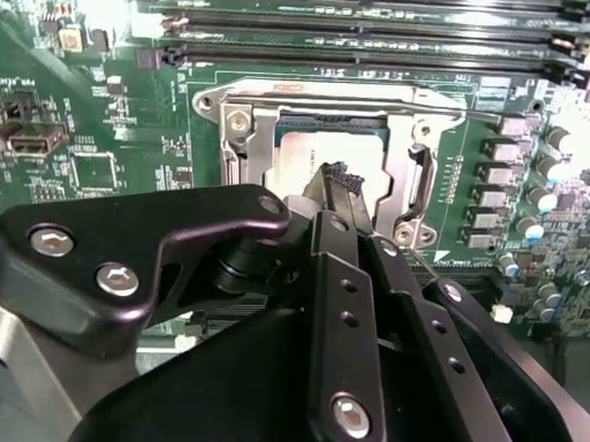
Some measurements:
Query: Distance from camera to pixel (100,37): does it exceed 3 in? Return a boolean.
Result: True
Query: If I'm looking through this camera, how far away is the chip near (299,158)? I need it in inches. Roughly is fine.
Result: Around 7 in
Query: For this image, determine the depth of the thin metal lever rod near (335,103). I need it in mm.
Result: Around 167 mm
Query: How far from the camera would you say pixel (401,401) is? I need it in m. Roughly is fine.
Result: Around 0.08 m
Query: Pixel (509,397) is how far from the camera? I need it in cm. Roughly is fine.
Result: Around 10 cm
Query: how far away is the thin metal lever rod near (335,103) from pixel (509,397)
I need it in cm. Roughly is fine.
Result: Around 11 cm
